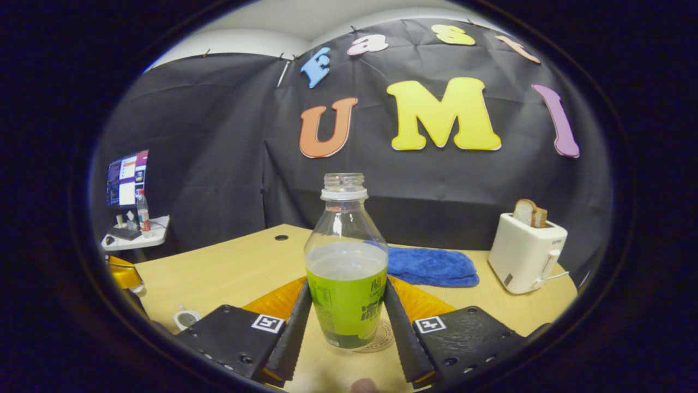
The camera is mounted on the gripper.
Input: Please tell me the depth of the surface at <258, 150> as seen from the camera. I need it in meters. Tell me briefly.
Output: Approximately 0.974 m.
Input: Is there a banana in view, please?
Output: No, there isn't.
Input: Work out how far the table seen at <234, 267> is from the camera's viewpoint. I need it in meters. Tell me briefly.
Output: Looks like 0.409 m.
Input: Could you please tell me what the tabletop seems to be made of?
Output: Light-coloured wood
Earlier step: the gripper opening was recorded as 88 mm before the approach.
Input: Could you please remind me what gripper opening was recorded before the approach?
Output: The recorded gripper opening was 88 mm.
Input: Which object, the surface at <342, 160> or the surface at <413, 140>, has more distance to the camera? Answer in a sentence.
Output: It's the surface at <342, 160>.
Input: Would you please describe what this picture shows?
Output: A gripper is around an open bottle with a green label above a table, with a toaster holding bread and a blue cloth nearby, and colourful letters on a black curtain behind.
